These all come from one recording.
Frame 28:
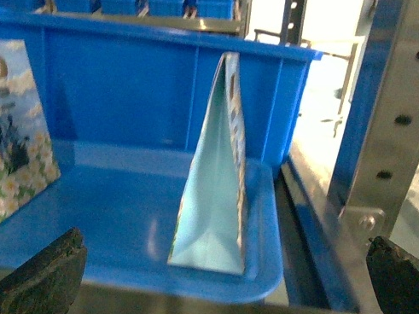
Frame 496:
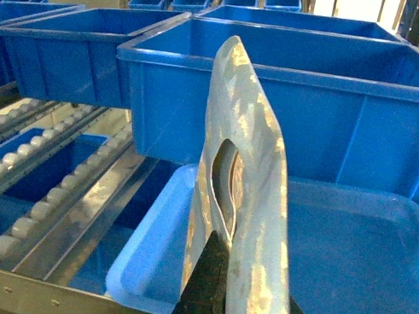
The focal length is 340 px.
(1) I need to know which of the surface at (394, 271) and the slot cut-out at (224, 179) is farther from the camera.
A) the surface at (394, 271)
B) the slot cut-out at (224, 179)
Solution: A)
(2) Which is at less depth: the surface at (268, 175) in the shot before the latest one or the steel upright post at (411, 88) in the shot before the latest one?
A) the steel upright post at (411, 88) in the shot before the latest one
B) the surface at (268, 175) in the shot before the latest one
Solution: A)
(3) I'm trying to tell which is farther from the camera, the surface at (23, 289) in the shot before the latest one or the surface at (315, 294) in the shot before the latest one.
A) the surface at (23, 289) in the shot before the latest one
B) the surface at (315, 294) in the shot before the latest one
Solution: B)
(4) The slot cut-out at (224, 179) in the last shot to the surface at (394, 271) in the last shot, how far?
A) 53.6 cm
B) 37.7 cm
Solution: B)
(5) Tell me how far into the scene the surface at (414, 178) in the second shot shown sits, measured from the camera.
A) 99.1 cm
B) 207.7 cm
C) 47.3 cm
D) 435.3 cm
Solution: C)
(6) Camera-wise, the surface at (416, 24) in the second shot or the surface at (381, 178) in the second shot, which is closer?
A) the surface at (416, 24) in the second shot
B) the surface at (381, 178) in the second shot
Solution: B)
